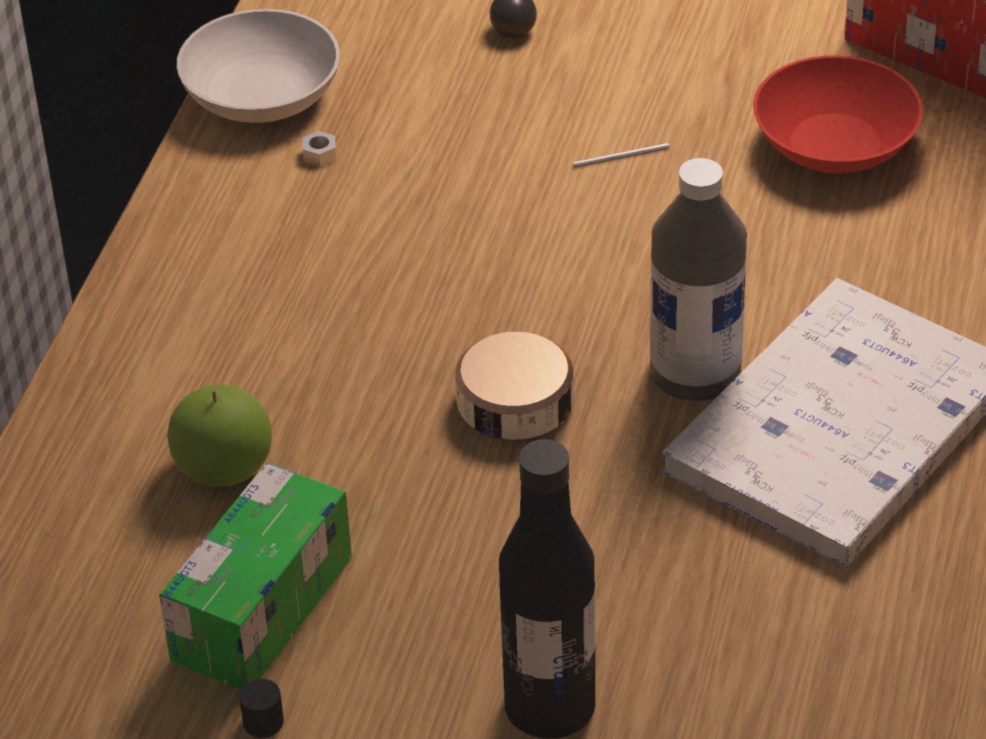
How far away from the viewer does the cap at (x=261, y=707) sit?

approximately 1.86 m

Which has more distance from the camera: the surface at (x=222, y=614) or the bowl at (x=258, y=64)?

the bowl at (x=258, y=64)

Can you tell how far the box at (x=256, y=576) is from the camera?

approximately 1.89 m

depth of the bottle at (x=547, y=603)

approximately 1.78 m

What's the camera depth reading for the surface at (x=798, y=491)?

approximately 1.99 m

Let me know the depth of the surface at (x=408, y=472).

approximately 2.04 m

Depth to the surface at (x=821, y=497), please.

approximately 1.99 m

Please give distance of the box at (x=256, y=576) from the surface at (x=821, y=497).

approximately 0.40 m

